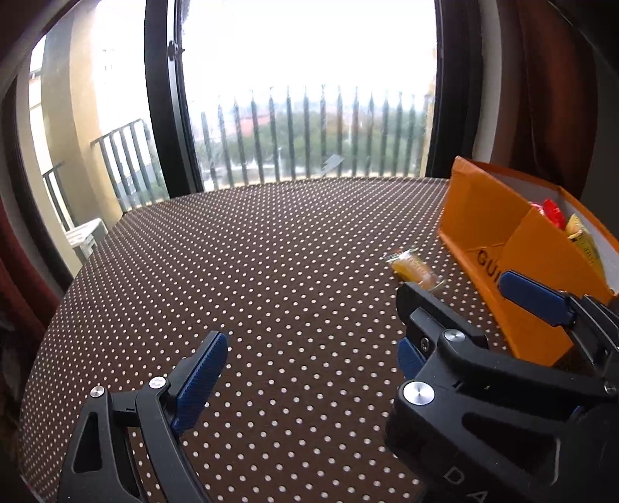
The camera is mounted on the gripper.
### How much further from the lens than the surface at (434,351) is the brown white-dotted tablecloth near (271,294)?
around 14.9 cm

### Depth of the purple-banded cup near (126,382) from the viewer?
I can't see the purple-banded cup here.

